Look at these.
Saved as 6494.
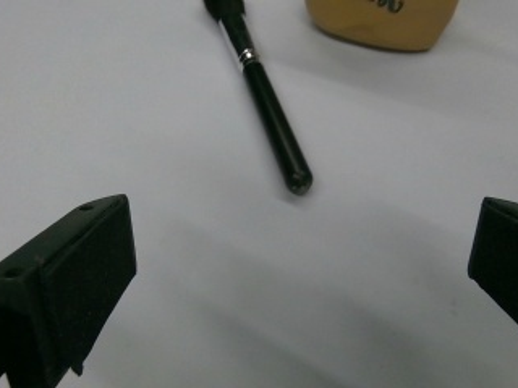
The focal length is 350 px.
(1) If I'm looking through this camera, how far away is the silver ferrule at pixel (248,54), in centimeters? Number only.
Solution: 17.8
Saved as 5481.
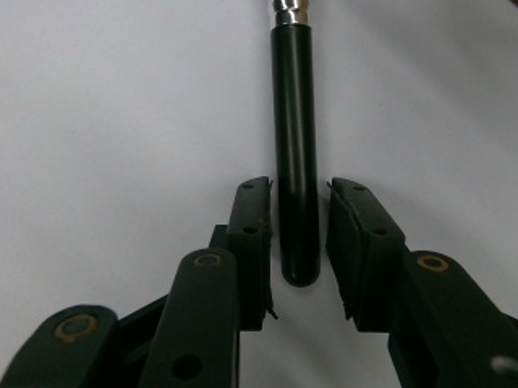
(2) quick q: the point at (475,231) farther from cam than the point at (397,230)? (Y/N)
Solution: Y
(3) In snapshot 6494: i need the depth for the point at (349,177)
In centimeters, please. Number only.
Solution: 15.1
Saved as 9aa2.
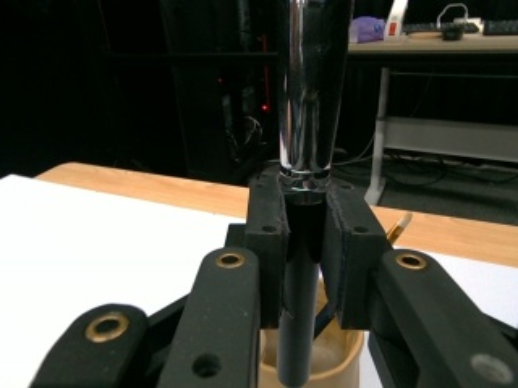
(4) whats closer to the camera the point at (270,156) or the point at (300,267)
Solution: point at (300,267)
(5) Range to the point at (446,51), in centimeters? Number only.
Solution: 87.3
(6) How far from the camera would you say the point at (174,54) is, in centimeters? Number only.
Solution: 120.5
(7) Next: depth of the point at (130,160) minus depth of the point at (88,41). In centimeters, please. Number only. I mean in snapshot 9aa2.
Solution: 26.5
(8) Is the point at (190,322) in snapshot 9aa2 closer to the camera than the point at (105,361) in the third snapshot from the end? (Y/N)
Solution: Y
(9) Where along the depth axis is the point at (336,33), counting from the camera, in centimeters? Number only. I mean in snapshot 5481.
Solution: 10.8
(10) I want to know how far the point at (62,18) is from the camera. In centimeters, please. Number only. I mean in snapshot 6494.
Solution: 22.4
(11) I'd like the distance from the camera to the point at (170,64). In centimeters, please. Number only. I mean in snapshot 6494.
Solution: 19.6
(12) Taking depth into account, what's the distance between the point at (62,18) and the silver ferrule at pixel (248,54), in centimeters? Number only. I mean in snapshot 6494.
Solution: 13.4
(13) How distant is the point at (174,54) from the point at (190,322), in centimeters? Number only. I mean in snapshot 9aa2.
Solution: 128.4
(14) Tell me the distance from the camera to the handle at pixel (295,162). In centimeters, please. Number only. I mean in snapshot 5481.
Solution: 9.0
